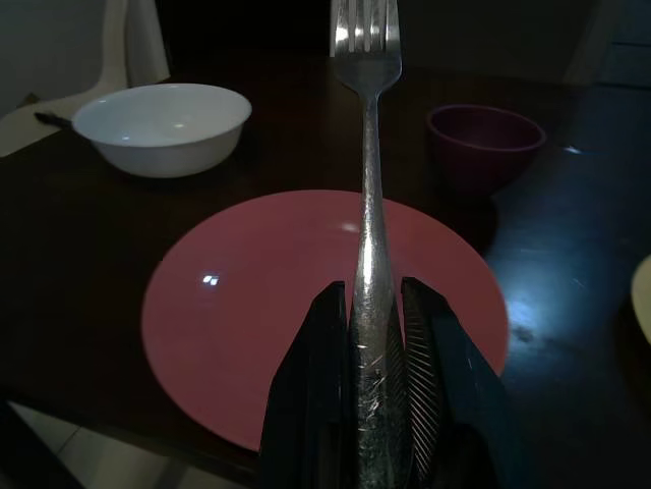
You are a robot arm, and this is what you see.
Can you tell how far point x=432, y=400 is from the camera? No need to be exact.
7 centimetres
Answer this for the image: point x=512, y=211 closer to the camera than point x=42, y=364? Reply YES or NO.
NO
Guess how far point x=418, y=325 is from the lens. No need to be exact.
9 centimetres
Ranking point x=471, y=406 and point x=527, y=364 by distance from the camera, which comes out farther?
point x=527, y=364
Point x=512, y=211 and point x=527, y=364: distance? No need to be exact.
17 centimetres
